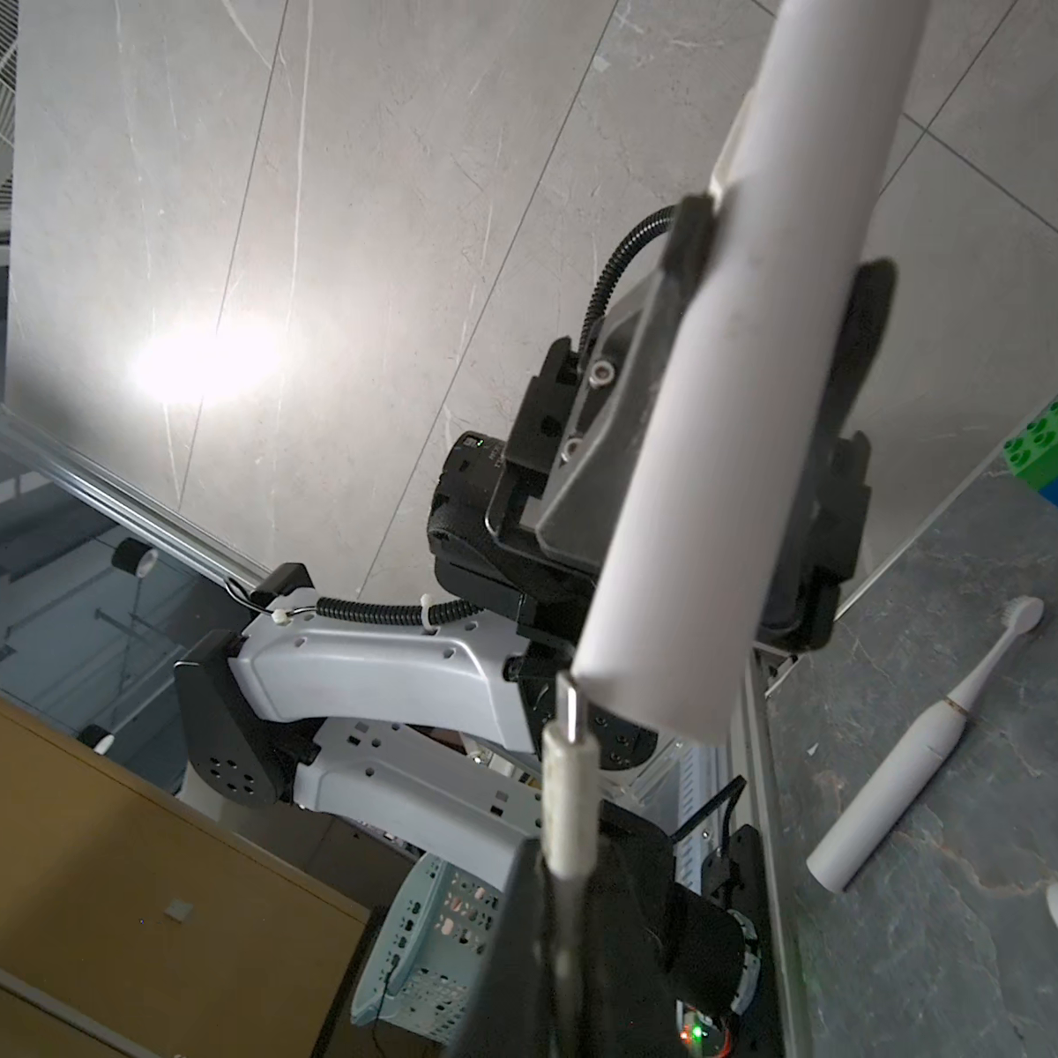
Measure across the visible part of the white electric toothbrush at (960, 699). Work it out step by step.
Actual size ≈ 21.3 cm
Edges: (819, 881), (1039, 599)
Size in pixels = √((1039 − 819)² + (881 − 599)²) = 358 px
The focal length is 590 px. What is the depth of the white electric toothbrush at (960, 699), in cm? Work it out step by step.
Depth = focal length × actual size / size in pixels = 590 × 21.3 / 358 = 35.1 cm
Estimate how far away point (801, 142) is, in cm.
8.7
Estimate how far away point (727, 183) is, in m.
0.093
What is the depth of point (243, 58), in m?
0.517
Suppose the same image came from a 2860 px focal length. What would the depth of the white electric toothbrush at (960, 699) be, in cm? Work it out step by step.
Depth = focal length × actual size / size in pixels = 2860 × 21.3 / 358 = 170.2 cm
